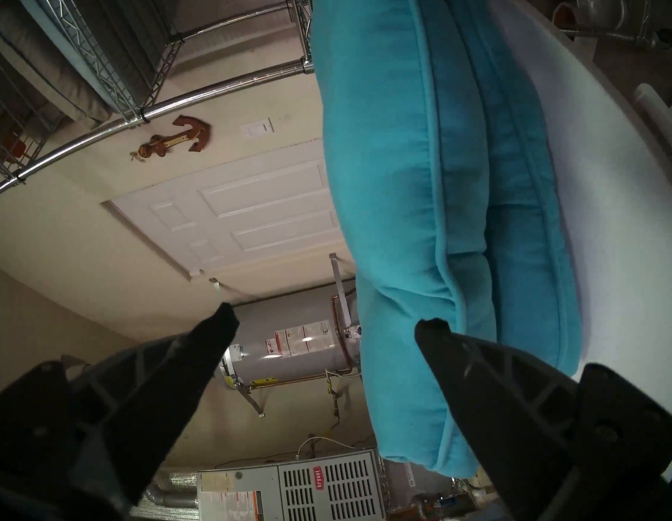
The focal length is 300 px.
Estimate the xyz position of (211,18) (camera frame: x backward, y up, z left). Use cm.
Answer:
(-77.6, 75.6, 38.6)

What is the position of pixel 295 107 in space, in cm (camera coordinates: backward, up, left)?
(-106.0, 57.8, 15.0)

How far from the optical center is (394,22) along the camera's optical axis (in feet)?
0.490

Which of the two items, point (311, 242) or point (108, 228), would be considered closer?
point (108, 228)

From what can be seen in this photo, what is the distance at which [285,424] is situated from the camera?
7.208 feet

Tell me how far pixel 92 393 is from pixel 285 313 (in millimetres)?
2058

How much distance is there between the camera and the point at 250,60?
2.917 ft

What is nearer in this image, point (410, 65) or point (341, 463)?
point (410, 65)

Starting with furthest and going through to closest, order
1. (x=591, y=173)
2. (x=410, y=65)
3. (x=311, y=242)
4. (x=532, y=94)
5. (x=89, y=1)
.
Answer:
1. (x=311, y=242)
2. (x=89, y=1)
3. (x=532, y=94)
4. (x=591, y=173)
5. (x=410, y=65)

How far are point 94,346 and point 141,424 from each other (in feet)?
9.767

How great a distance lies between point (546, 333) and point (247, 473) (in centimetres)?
178.3

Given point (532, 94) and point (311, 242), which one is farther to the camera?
point (311, 242)

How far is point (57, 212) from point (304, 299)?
61.66 inches

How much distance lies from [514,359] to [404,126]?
127 millimetres

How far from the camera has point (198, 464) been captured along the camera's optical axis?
212.9 centimetres

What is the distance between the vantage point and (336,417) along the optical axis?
215.6 cm

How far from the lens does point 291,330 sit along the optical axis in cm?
197.6

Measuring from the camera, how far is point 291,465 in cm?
146.6

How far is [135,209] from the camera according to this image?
53.96 inches

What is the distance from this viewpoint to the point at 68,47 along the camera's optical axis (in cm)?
37.7

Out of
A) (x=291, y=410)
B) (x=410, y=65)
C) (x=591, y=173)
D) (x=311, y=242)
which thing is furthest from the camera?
(x=291, y=410)

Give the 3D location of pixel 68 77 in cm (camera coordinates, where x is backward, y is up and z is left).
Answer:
(-42.6, 35.0, 51.2)

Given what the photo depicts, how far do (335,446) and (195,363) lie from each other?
1763mm
